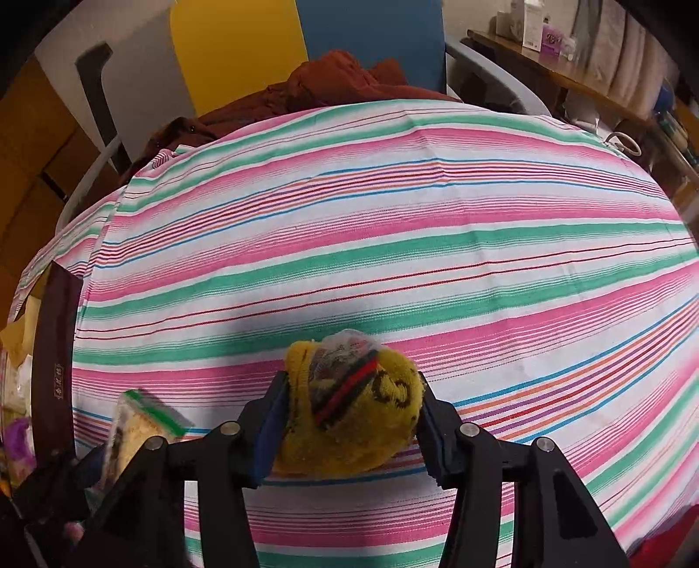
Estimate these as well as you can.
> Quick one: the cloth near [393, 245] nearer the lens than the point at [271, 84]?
Yes
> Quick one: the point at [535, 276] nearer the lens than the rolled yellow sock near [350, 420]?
No
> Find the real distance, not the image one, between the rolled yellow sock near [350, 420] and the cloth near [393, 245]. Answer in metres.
Straight line: 0.111 metres.
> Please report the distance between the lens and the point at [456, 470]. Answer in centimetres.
The depth is 6.3 centimetres.
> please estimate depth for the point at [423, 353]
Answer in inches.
The point at [423, 353] sits about 5.4 inches away.
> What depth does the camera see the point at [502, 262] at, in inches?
That's 5.9 inches.
